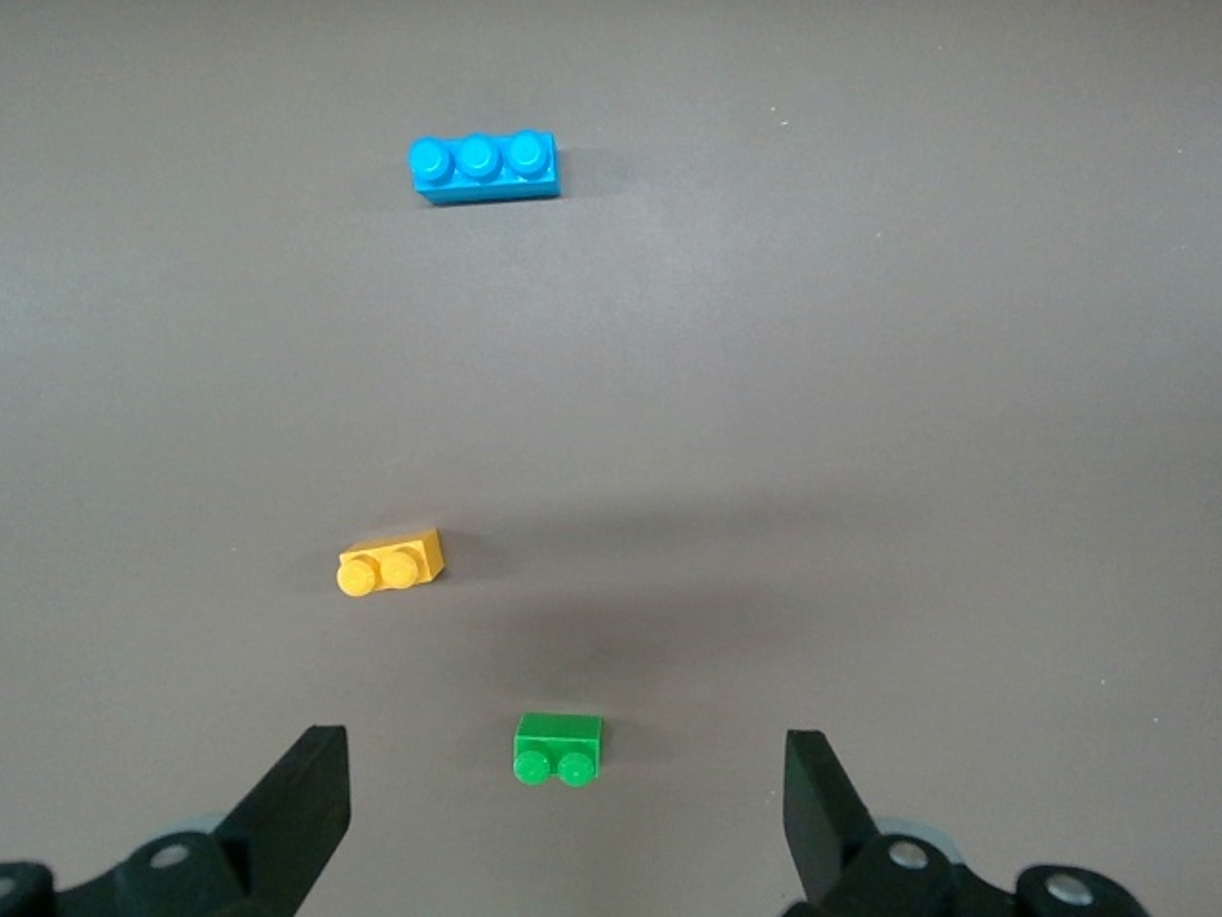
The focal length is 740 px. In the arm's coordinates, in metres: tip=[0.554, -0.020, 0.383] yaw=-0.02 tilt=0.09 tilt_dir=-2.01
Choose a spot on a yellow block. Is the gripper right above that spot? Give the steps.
Yellow block: at (401, 562)
Where the gripper would land: (621, 462)
Error right in the image ~ -0.153 m
Error up in the image ~ -0.060 m
Image right, in the arm's axes = (cos(yaw), sin(yaw)) = (cos(-0.02), sin(-0.02)) = (1.000, -0.020)
Image up, in the arm's axes = (-sin(yaw), cos(yaw)) = (0.020, 1.000)
Move = error right * image right + error up * image up = -0.153 * (1.000, -0.020) + (-0.060) * (0.020, 1.000) = (-0.154, -0.057) m
Goal = tip + move = (0.554, -0.020) + (-0.154, -0.057) = (0.400, -0.077) m
Length of the move = sqrt((-0.154)**2 + (-0.057)**2) = 0.164 m
Lined up (within 0.02 m)? 0.164 >= 0.02, so no
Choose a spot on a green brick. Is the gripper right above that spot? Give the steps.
Green brick: at (554, 744)
Where the gripper would land: (621, 462)
Error right in the image ~ -0.051 m
Error up in the image ~ -0.201 m
Image right, in the arm's axes = (cos(yaw), sin(yaw)) = (cos(-0.02), sin(-0.02)) = (1.000, -0.020)
Image up, in the arm's axes = (-sin(yaw), cos(yaw)) = (0.020, 1.000)
Move = error right * image right + error up * image up = -0.051 * (1.000, -0.020) + (-0.201) * (0.020, 1.000) = (-0.055, -0.200) m
Goal = tip + move = (0.554, -0.020) + (-0.055, -0.200) = (0.499, -0.220) m
Length of the move = sqrt((-0.055)**2 + (-0.200)**2) = 0.207 m
Lined up (within 0.02 m)? 0.207 >= 0.02, so no
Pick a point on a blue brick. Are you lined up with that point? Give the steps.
Blue brick: at (478, 167)
Where the gripper would land: (621, 462)
Error right in the image ~ -0.088 m
Error up in the image ~ 0.203 m
Image right, in the arm's axes = (cos(yaw), sin(yaw)) = (cos(-0.02), sin(-0.02)) = (1.000, -0.020)
Image up, in the arm's axes = (-sin(yaw), cos(yaw)) = (0.020, 1.000)
Move = error right * image right + error up * image up = -0.088 * (1.000, -0.020) + 0.203 * (0.020, 1.000) = (-0.084, 0.205) m
Goal = tip + move = (0.554, -0.020) + (-0.084, 0.205) = (0.470, 0.185) m
Length of the move = sqrt((-0.084)**2 + 0.205**2) = 0.222 m
Lined up (within 0.02 m)? 0.222 >= 0.02, so no
